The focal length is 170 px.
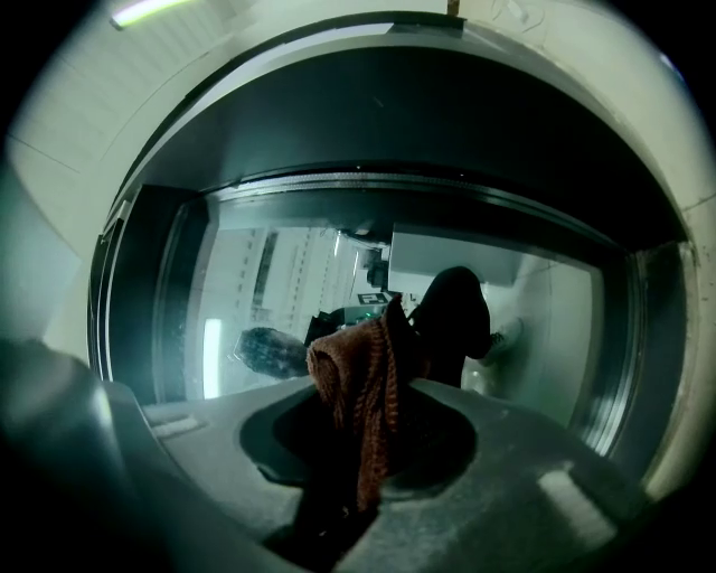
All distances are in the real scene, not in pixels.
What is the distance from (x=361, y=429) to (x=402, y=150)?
0.602 ft

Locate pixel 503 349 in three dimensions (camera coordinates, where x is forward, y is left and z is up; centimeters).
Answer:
(55.1, -59.5, -26.1)

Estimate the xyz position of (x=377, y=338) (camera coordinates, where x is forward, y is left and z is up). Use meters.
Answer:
(0.094, -0.010, -0.030)

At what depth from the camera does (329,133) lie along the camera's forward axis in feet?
0.329

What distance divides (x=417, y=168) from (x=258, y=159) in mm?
147

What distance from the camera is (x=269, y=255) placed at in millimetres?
2807

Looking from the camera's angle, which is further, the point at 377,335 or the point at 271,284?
the point at 271,284

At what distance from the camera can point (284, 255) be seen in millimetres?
3197

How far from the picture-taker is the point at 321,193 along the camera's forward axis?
17.1 cm

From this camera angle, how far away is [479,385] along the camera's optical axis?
65.8cm

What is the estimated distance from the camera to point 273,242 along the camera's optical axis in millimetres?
2862

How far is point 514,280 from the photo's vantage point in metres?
0.577

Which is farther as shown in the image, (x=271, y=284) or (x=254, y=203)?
(x=271, y=284)

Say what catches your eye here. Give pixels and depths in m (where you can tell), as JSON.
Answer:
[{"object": "glass", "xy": [269, 301]}, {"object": "cloth", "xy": [361, 381], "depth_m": 0.081}]

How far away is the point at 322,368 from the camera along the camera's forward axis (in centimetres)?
8.1

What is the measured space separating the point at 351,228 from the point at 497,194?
186mm

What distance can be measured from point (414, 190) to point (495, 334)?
2.459ft

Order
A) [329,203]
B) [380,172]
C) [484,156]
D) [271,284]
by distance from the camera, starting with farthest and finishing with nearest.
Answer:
[271,284] → [329,203] → [380,172] → [484,156]
